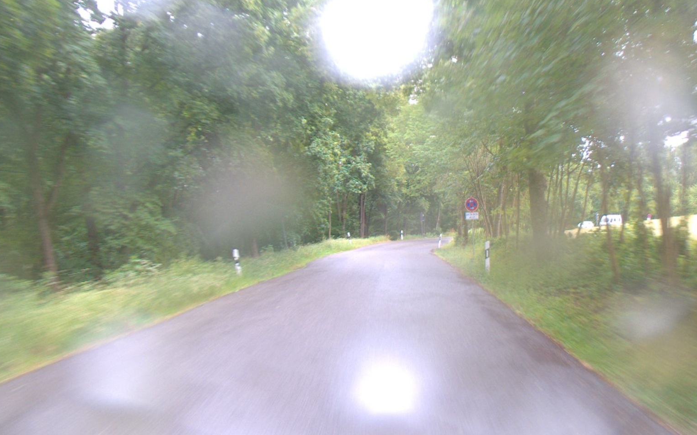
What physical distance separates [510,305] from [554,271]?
5358 mm

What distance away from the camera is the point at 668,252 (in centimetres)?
1383

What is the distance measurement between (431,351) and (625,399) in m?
2.72

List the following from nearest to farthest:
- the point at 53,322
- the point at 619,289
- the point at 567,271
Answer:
the point at 53,322 < the point at 619,289 < the point at 567,271

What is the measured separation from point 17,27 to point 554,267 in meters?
13.9

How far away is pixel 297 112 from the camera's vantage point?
99.1ft

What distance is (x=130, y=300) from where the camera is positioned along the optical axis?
1231 centimetres

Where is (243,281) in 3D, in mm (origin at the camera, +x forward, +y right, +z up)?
(20333, -2856, -1674)

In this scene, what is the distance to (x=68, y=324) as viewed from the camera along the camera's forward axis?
10.6 meters

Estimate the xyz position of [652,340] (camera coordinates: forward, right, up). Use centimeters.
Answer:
(1010, 423, -164)

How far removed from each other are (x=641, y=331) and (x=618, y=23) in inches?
169

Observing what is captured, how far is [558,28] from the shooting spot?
373 inches

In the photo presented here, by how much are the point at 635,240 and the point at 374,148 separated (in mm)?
54660

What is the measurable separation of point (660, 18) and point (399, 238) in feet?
230

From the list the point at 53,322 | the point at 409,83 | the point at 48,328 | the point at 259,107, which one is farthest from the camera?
the point at 259,107

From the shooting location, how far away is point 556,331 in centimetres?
1058

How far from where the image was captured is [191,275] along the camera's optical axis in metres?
16.3

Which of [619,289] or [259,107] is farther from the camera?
[259,107]

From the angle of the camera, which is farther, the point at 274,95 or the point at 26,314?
the point at 274,95

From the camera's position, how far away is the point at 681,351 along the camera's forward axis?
25.6 feet

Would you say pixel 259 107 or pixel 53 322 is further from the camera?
pixel 259 107

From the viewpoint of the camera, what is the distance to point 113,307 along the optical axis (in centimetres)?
1105

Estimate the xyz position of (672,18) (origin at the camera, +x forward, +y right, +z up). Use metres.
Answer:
(9.12, 4.07, 2.40)
